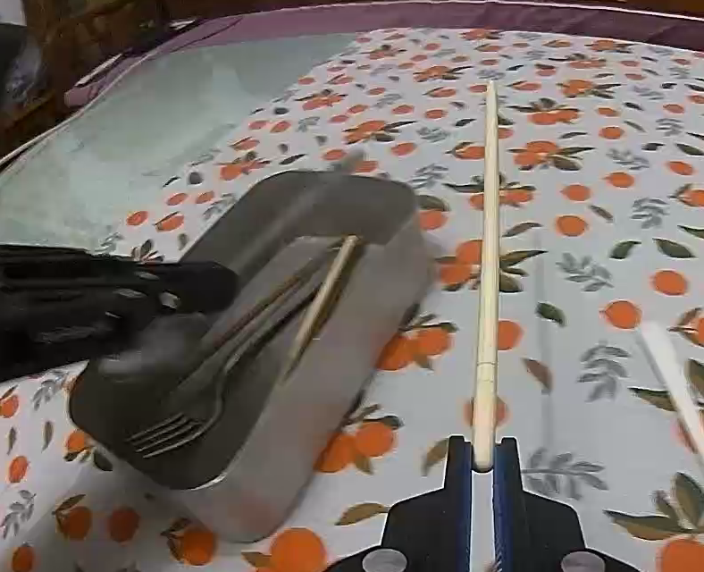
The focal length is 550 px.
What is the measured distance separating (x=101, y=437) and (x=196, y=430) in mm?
54

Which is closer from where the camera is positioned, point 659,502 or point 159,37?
point 659,502

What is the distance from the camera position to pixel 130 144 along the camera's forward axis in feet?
2.18

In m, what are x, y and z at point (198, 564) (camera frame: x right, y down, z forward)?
(-0.078, 0.126, 0.229)

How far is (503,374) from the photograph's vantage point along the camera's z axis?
264 millimetres

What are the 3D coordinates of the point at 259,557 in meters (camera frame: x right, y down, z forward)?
(-0.047, 0.119, 0.225)

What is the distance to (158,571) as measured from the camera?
0.23 meters

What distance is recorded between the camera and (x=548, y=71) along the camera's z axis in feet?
1.71

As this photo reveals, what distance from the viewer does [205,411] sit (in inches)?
11.61

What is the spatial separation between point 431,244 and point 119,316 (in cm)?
23.2

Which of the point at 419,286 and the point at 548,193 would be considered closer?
the point at 419,286

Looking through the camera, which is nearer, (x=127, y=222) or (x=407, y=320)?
(x=407, y=320)

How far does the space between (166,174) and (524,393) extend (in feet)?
1.45

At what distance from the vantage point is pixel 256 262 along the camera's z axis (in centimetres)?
37.0

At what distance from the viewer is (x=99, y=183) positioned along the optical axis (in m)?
0.60

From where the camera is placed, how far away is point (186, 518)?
0.25 metres

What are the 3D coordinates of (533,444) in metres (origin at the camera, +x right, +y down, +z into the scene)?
(0.080, 0.072, 0.231)

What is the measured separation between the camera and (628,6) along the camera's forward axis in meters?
1.02

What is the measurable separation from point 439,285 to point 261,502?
0.17m

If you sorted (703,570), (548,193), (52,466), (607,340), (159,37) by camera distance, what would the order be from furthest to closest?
(159,37), (548,193), (52,466), (607,340), (703,570)

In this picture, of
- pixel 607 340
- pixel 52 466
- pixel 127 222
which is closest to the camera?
pixel 607 340

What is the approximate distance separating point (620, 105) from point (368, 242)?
280mm

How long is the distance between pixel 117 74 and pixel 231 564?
1548mm
